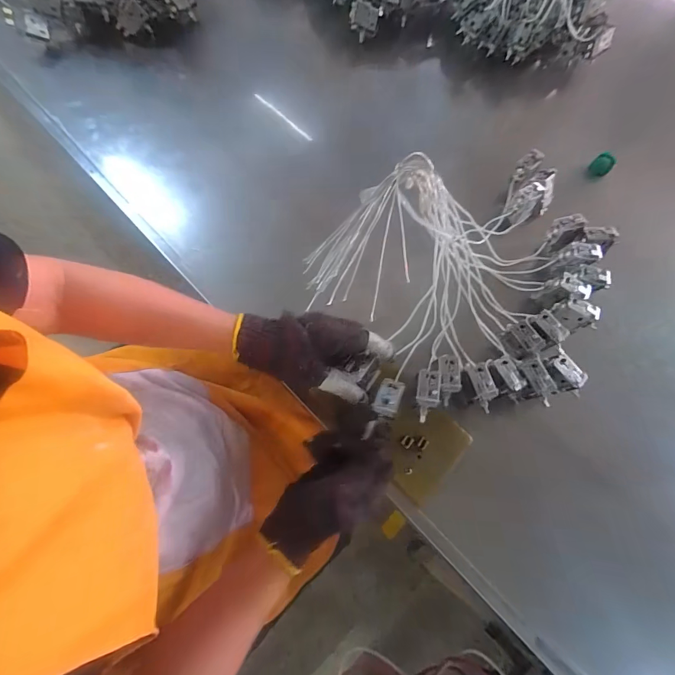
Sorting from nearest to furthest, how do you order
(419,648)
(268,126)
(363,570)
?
(419,648), (268,126), (363,570)

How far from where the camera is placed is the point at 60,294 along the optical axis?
31.6 cm

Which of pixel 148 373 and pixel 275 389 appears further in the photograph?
pixel 275 389

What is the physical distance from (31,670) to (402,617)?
102.9cm

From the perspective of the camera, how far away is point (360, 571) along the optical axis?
43.77 inches

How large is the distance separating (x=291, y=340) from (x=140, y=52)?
2.279 feet

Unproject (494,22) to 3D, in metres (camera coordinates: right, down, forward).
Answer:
(0.279, -0.560, 0.651)

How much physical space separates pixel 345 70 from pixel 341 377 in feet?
2.481

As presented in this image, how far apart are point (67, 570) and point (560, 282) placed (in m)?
0.532

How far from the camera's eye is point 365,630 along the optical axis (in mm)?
967

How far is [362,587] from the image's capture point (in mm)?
1076

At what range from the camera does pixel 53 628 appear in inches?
7.19

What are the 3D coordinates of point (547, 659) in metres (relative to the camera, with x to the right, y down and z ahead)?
(0.205, 0.313, 0.356)

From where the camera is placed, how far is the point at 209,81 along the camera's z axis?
3.151 ft

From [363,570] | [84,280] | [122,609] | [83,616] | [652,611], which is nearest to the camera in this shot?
[83,616]

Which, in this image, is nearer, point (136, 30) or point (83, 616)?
point (83, 616)

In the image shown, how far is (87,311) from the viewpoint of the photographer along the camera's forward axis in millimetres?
324

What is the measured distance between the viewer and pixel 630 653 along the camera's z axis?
1.274 ft

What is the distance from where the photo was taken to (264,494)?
1.499ft

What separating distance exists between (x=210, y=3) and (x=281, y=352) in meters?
1.019

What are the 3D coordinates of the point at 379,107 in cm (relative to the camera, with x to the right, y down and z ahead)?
(9.5, -51.7, 82.3)

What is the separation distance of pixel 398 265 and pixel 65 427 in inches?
18.71

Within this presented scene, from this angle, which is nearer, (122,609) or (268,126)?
(122,609)
